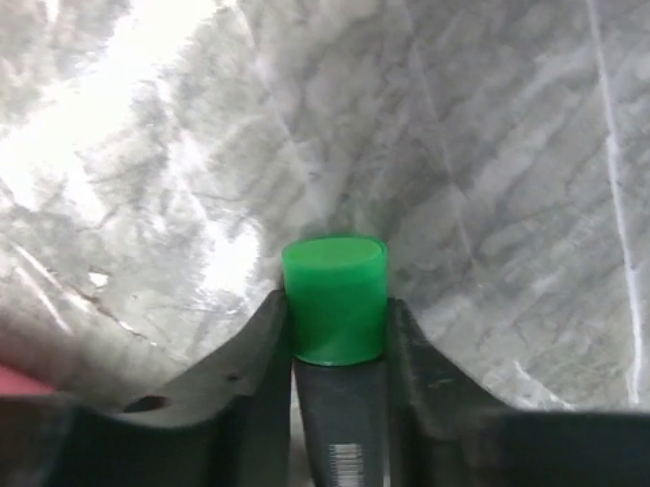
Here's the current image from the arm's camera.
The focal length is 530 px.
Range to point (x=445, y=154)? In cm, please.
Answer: It's 13.0 cm away.
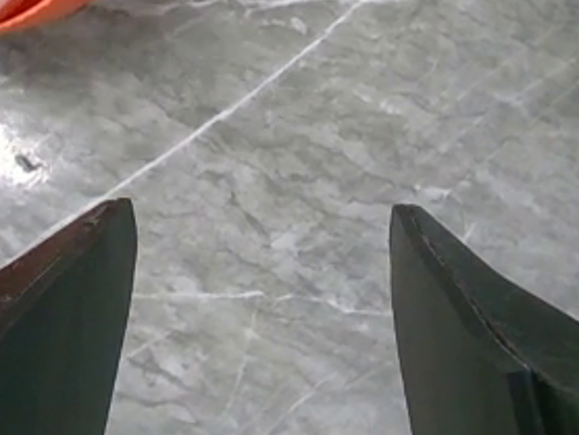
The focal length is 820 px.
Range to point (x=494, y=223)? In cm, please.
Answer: It's 40.9 cm away.
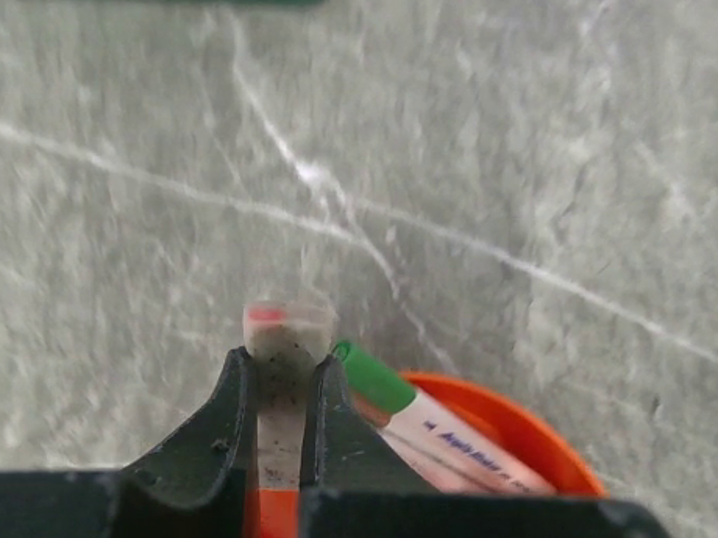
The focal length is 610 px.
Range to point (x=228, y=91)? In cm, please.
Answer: It's 34.5 cm away.
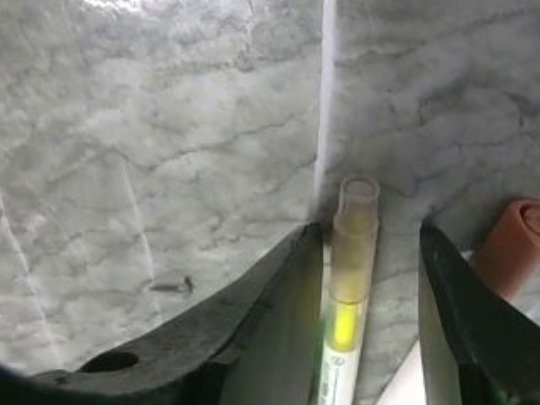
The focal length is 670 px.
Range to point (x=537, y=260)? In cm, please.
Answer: It's 13.1 cm away.
